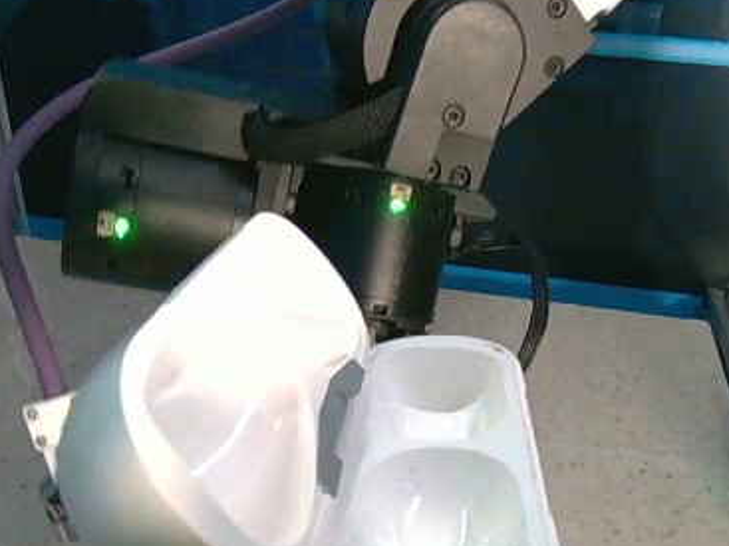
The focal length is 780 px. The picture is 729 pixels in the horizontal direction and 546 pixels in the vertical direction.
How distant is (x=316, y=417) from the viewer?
0.235 ft

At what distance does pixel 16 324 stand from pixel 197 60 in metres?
0.296

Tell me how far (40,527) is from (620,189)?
52.9cm

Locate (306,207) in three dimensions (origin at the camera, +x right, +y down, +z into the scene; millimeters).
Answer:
(-19, -21, 261)

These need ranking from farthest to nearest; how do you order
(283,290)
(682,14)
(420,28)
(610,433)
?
(682,14), (610,433), (420,28), (283,290)

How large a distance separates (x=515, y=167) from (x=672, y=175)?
0.138 m

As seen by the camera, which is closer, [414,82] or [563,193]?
[414,82]

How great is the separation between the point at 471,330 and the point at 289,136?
1.318 feet

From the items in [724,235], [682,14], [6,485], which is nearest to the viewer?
[6,485]

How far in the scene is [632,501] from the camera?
0.420m

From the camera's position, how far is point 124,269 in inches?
9.40

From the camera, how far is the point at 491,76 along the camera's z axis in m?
0.223

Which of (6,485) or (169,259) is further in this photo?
(6,485)

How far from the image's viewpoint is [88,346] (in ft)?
1.910

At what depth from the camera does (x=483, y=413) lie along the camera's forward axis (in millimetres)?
80

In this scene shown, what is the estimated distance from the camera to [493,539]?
60 mm

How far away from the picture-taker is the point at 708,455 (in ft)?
1.501

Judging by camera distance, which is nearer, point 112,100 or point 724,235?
point 112,100

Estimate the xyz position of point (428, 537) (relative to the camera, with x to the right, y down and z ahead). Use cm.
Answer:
(0.5, 2.2, 6.2)

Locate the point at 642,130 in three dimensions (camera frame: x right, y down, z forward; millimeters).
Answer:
(241, -123, 661)

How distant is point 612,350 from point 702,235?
0.570ft

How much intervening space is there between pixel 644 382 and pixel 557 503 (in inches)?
6.36

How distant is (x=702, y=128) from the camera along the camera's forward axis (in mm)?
647
